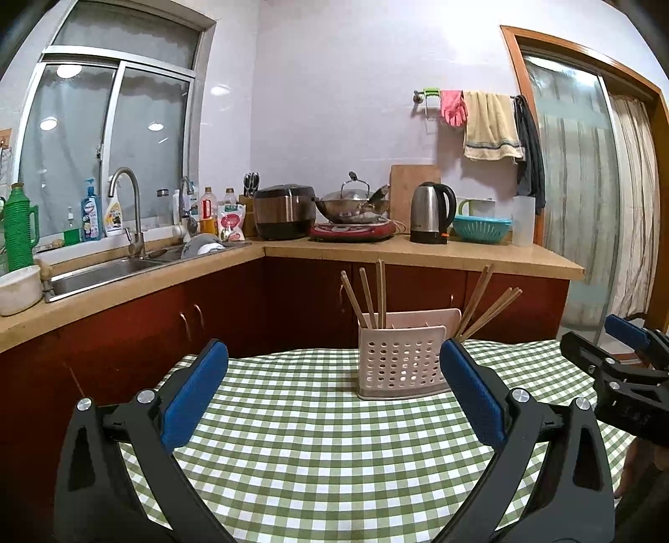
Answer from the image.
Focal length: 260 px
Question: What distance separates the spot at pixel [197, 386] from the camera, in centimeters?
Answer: about 8.2 cm

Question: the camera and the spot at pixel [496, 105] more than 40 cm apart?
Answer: yes

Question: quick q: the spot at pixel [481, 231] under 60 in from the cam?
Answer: yes

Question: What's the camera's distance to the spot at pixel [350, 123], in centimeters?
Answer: about 127.2 cm

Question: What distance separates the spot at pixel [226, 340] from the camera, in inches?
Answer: about 31.6 in

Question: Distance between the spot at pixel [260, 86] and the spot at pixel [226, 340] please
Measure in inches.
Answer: about 66.0 in

